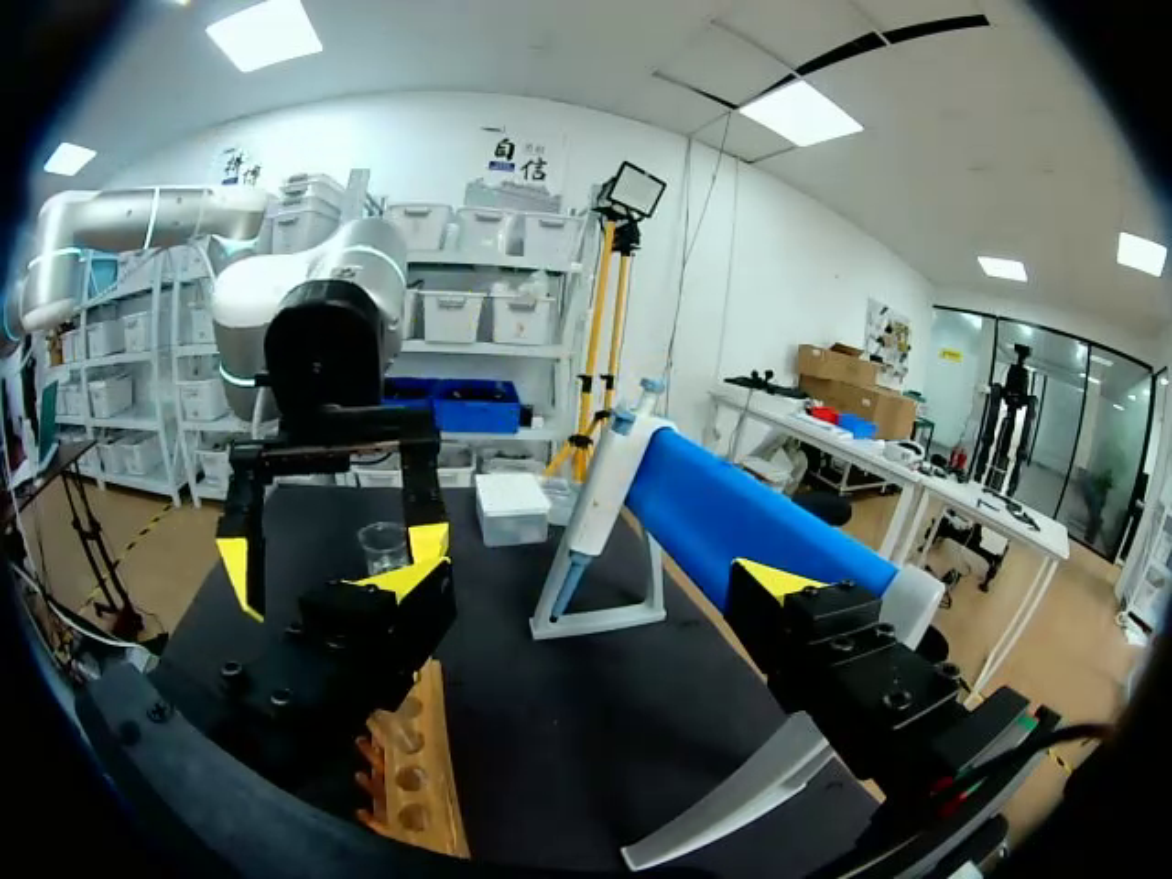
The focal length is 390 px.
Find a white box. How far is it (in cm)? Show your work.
Pixel: (510, 499)
Endpoints: (477, 511), (550, 507)
Size in the image = sqrt((550 - 477)**2 + (511 - 507)**2) = 73 px
Physical size ~ 11.1 cm
Depth = focal length * physical size / size in the image = 390 * 11.1 / 73 = 59.3 cm
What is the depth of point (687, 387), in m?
2.76
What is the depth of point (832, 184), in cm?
228.8
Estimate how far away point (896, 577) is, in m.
0.10
